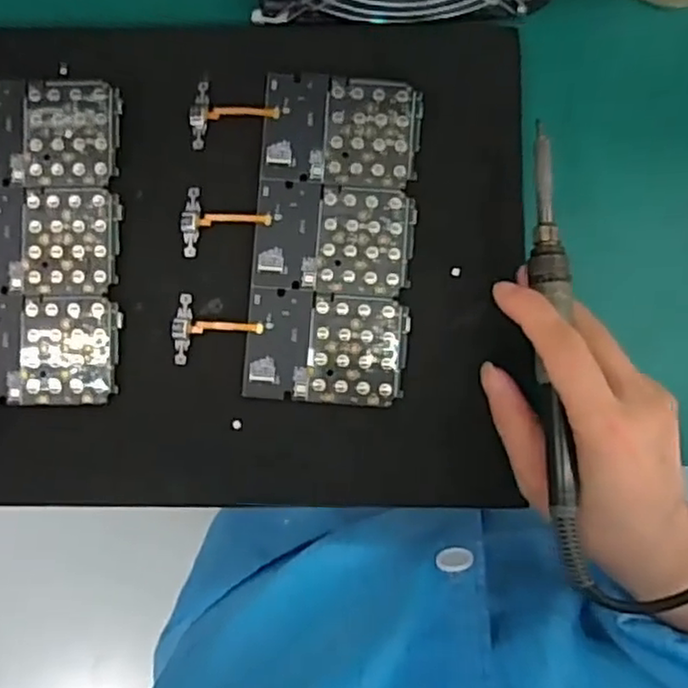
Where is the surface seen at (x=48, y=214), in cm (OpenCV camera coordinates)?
(-15.1, -6.6, 34.0)

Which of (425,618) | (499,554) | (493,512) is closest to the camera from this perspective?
(425,618)

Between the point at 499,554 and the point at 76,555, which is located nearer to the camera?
the point at 499,554

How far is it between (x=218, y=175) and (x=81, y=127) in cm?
7.4

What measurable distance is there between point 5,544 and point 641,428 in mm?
593

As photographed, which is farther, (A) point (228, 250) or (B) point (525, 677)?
(A) point (228, 250)

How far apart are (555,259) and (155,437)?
0.702 ft

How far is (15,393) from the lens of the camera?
33.6 cm

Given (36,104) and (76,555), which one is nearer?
(36,104)

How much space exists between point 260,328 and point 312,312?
0.028 meters

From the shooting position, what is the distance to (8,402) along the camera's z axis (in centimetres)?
33.6

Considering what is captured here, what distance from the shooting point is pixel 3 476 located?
0.333m

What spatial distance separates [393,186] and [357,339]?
0.264ft

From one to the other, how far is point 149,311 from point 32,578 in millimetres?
436

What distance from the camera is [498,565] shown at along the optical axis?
0.349m

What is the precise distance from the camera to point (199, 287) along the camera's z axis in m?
0.344

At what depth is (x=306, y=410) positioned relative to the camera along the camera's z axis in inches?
13.26

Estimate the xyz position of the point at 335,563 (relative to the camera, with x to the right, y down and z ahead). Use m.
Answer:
(-0.005, 0.126, 0.386)

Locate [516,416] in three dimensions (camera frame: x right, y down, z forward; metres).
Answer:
(0.081, 0.034, 0.318)

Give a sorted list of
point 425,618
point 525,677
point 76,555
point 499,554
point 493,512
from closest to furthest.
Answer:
point 525,677, point 425,618, point 499,554, point 493,512, point 76,555

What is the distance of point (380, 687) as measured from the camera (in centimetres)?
27.6

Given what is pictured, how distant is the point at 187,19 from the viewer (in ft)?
1.155

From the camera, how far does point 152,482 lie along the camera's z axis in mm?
337
